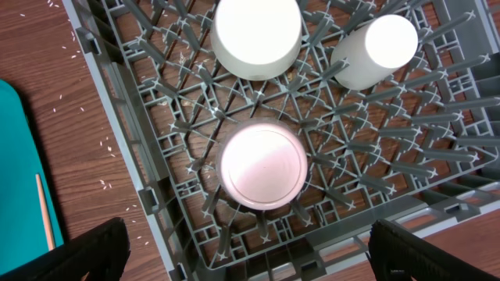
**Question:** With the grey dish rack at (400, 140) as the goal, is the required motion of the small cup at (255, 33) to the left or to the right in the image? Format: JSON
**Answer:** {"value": "right"}

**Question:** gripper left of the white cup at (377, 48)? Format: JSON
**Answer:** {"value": true}

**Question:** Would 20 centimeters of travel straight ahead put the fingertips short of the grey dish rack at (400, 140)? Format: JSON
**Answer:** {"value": true}

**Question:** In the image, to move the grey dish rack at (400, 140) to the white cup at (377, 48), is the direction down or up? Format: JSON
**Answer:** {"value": "up"}

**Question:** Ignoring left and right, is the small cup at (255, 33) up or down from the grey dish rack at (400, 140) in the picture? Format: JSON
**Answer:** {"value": "up"}

